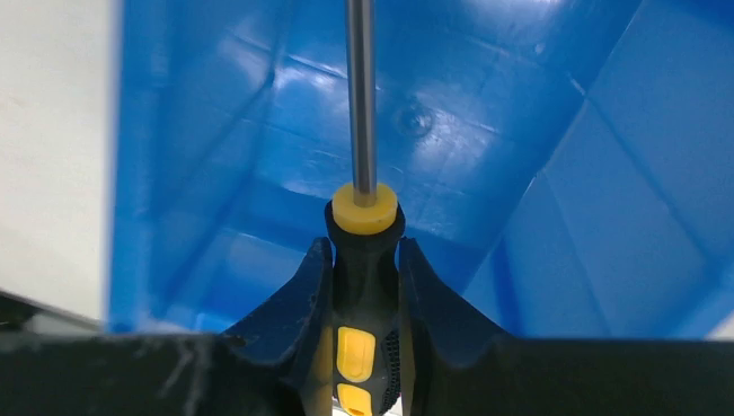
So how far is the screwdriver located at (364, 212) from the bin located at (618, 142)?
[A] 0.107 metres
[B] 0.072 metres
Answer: [A] 0.107 metres
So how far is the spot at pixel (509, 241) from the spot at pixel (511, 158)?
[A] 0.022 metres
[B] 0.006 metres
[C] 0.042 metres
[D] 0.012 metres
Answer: [C] 0.042 metres
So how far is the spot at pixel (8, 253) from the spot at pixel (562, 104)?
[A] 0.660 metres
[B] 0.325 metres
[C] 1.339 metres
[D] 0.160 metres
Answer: [B] 0.325 metres
